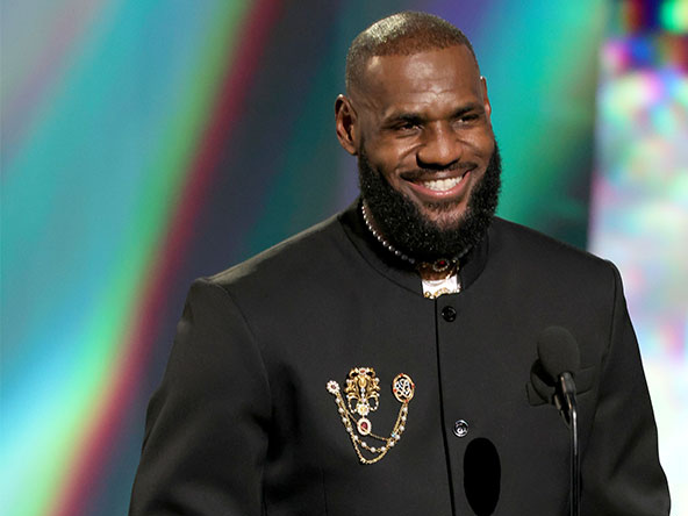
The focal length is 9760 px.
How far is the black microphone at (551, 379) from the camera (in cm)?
1021.2
